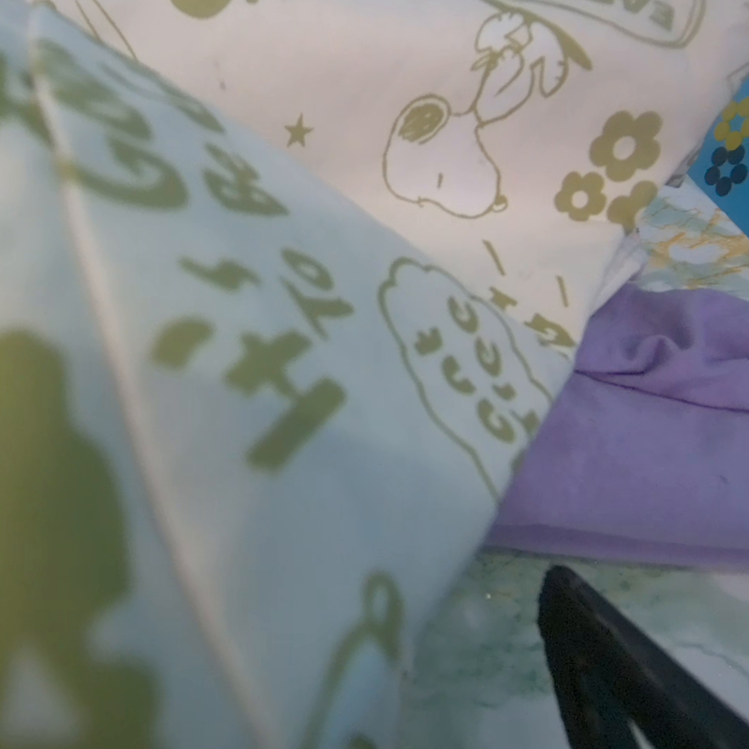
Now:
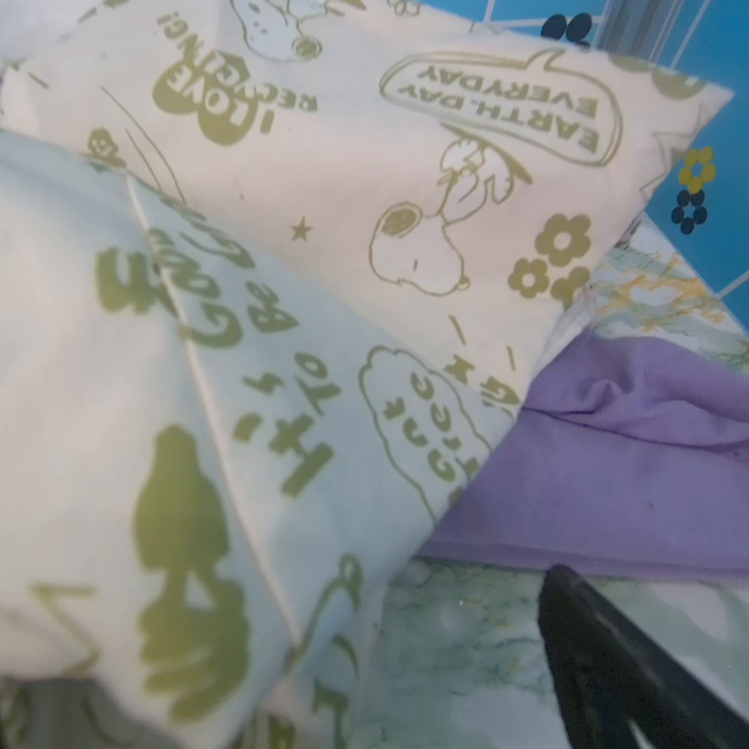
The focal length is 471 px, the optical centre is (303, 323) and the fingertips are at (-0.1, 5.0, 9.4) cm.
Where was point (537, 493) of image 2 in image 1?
[585, 466]
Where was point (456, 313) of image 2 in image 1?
[491, 238]
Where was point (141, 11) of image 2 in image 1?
out of view
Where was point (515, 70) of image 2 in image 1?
out of view
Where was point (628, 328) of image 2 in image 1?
[671, 286]
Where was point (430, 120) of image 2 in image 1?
out of view
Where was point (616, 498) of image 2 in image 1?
[679, 472]
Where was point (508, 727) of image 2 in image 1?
[547, 746]
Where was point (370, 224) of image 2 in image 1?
[385, 125]
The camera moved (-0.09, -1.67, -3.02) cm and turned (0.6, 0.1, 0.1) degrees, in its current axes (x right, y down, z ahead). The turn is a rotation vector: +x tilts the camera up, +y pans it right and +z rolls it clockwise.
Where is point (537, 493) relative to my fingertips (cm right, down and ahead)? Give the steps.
In image 1: (585, 466)
Lens distortion: small
With the camera's turn undone = (585, 466) rotated by (-0.6, -0.1, -0.1) degrees = (585, 471)
Shift in x = 585 − 537 = 48 px
Pixels from centre = 585 − 303 = 282 px
Depth = (focal length × move right − pixels from centre × move ahead) / shift = (471 × (-0.09) − 282 × (-3.02)) / 48 = (-42.39 − (-851.64)) / 48 = 809.25 / 48 = 16.9 cm
Right of the camera ≈ 8.4 cm
Down from the camera ≈ 5.7 cm
Offset = (right, down, depth) − fingertips = (8.4, 5.7, 16.9) − (-0.1, 5.0, 9.4) = (8.5, 0.7, 7.5) cm
Between the fingers? no
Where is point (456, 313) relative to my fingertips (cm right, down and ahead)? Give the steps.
In image 1: (491, 238)
Lens distortion: small
With the camera's turn undone = (491, 238) rotated by (-0.6, -0.1, -0.1) degrees = (490, 243)
Shift in y = 243 − 313 = -70 px
Pixels from centre = 243 − 323 = -80 px
Depth = (focal length × move down − pixels from centre × move ahead) / shift = (471 × (-1.67) − (-80) × (-3.02)) / (-70) = (-786.57 − 241.6) / (-70) = -1028.17 / (-70) = 14.7 cm
Right of the camera = (x − centre x) × depth / focal length = (456 − 303) × 14.7 / 471 = 4.8 cm
Down from the camera = (y − centre y) × depth / focal length = (313 − 323) × 14.7 / 471 = -0.3 cm
Offset = (right, down, depth) − fingertips = (4.8, -0.3, 14.7) − (-0.1, 5.0, 9.4) = (4.9, -5.3, 5.3) cm
Between the fingers? no
